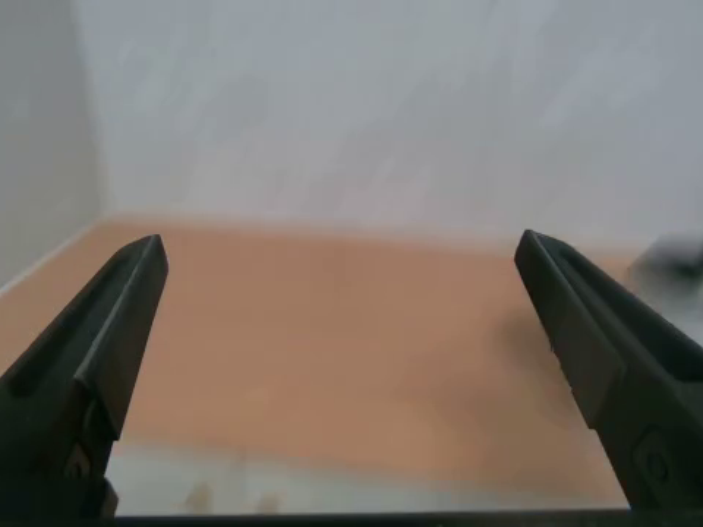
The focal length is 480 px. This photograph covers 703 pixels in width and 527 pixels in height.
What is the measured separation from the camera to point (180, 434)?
0.491 meters

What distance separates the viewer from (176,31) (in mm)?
892

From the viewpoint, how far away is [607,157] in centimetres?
96.7

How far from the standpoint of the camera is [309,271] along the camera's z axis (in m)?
0.789

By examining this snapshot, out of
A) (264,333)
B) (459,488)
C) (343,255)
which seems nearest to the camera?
(459,488)

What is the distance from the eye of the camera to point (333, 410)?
1.731ft

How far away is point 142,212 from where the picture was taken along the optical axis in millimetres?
987

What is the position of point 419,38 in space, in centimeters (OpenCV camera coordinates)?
(12.0, -40.3, 87.7)

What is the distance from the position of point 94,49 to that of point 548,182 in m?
0.941

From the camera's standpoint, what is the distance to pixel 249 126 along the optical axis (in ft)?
3.185

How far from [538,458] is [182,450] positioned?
385 mm

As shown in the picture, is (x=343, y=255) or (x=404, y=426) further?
(x=343, y=255)

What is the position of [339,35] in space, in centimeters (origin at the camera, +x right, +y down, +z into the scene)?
(-2.4, -41.6, 88.0)

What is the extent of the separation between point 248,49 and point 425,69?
0.334 metres

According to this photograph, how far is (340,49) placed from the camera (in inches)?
35.08

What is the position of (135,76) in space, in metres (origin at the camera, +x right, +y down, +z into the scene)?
(-0.437, -0.378, 0.937)

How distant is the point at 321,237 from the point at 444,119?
1.084 ft

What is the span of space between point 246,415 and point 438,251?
491 mm

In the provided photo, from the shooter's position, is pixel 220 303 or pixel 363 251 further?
pixel 363 251

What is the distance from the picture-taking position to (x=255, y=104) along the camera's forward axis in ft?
3.111

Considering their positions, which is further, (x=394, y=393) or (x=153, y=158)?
(x=153, y=158)

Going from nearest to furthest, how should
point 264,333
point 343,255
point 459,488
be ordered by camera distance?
point 459,488, point 264,333, point 343,255

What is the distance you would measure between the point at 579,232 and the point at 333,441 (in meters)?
0.777
